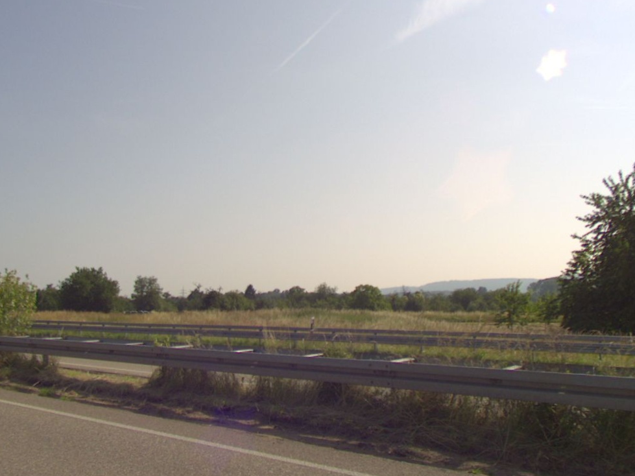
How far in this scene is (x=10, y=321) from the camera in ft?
45.0

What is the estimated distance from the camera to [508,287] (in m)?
52.3

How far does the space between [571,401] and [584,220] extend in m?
39.5

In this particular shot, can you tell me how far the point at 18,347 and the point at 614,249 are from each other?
31784 mm

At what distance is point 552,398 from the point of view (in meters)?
6.16

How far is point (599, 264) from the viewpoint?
4146cm

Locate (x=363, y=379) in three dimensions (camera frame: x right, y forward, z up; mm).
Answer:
(513, 7351, -1570)

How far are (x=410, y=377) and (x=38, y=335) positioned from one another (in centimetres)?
919

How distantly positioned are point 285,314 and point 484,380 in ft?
162

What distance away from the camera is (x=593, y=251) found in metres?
41.7

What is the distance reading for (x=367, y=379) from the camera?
734 cm

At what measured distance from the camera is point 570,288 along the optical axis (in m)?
39.5

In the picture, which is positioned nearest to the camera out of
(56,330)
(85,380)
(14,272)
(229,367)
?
(229,367)

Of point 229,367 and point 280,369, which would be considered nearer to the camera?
point 280,369

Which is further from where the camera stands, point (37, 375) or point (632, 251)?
point (632, 251)

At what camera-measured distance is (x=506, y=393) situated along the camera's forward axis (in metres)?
6.42

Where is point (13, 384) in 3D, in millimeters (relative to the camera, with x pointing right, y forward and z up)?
(-5781, 11742, -2702)

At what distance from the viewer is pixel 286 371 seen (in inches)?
319

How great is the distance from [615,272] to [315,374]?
105 feet

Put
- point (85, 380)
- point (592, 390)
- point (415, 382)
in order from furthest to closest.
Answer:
point (85, 380) > point (415, 382) > point (592, 390)

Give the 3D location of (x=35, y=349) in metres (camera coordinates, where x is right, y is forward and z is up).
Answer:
(-5.45, 12.03, -2.08)

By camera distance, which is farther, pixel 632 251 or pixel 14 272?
pixel 632 251

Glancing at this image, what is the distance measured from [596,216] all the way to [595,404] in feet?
122
